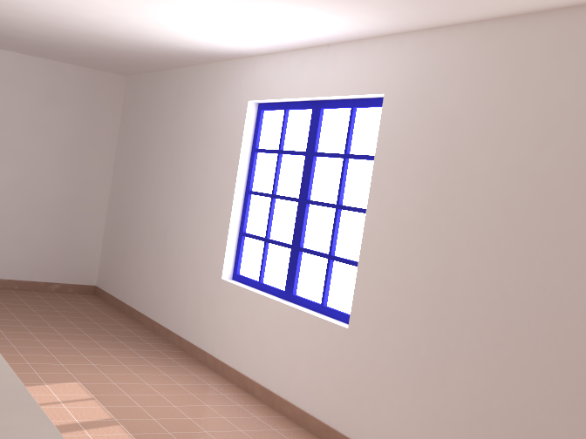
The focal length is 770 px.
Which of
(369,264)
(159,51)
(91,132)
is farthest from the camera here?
(91,132)

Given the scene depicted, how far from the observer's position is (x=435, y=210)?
4173mm

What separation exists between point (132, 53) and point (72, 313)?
256cm

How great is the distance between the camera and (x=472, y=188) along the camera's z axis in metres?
3.97

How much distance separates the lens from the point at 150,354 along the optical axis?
20.6ft

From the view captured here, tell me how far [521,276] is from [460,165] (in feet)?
2.32

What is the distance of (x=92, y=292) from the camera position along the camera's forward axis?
28.5 ft

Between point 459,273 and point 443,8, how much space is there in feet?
4.39

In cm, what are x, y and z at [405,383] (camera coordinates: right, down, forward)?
(60, 89, 423)

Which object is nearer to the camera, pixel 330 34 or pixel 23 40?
pixel 330 34

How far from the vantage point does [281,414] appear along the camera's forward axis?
5.18 meters

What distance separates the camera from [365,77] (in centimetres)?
483

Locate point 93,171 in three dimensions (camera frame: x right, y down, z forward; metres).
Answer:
(-2.23, -0.54, 8.54)

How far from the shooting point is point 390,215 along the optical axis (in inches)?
177

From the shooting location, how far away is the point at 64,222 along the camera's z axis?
8.43 meters

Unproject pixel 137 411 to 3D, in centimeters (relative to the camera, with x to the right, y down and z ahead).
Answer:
(-96, 118, 473)

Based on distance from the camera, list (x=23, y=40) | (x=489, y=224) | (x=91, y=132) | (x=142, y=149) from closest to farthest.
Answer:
(x=489, y=224) < (x=23, y=40) < (x=142, y=149) < (x=91, y=132)

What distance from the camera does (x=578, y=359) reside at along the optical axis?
3344 millimetres

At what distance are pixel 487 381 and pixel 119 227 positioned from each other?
17.6 feet

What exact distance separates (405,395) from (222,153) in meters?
2.88

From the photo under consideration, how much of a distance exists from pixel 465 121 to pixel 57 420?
9.13 feet

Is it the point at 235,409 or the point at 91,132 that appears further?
the point at 91,132

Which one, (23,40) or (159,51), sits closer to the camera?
(159,51)
